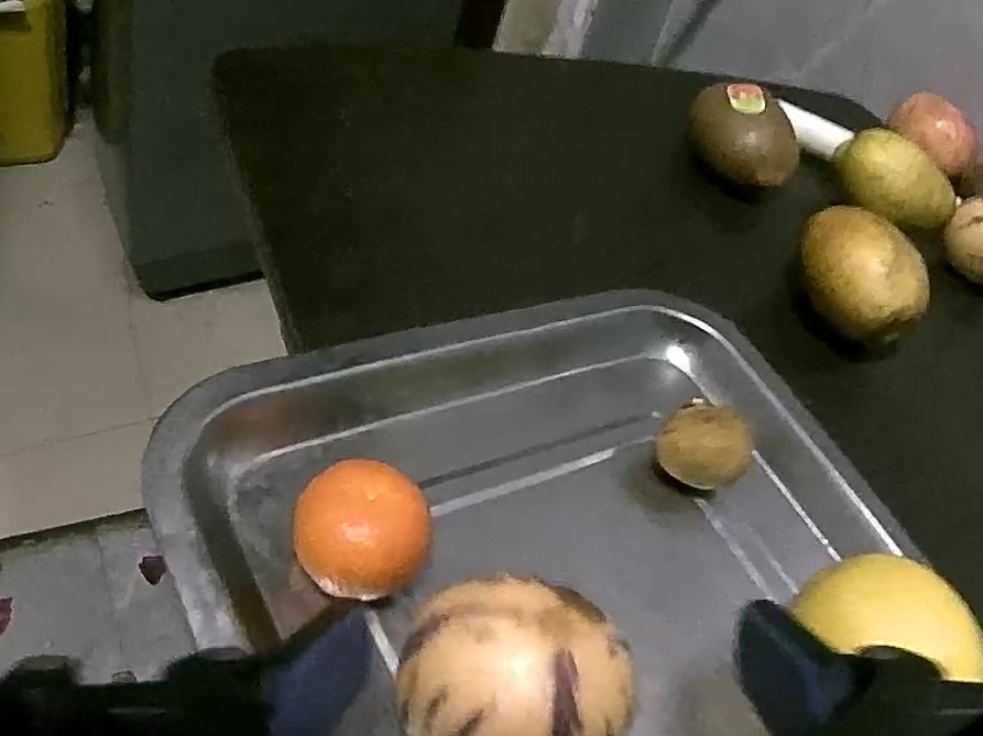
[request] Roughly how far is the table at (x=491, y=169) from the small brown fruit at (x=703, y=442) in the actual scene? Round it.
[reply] Around 17 centimeters, point to point.
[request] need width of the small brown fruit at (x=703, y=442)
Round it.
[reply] I'd put it at 3 centimeters.
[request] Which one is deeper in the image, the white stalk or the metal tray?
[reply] Looks like the white stalk.
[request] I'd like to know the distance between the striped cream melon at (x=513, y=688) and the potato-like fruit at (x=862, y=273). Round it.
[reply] Roughly 23 centimeters in a straight line.
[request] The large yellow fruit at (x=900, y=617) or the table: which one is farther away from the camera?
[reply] The table is the more distant one.
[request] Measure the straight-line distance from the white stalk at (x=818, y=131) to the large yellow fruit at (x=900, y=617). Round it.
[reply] It comes to 35 centimeters.
